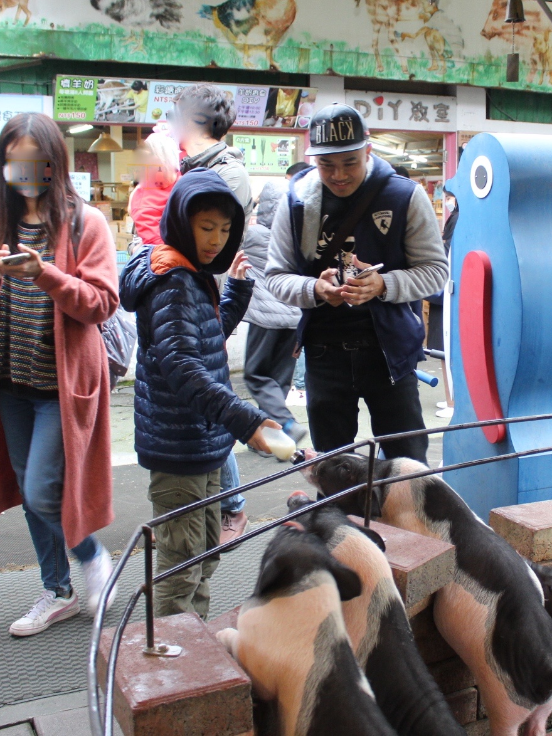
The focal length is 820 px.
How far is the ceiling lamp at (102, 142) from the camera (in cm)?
857.8
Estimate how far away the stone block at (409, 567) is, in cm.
219.5
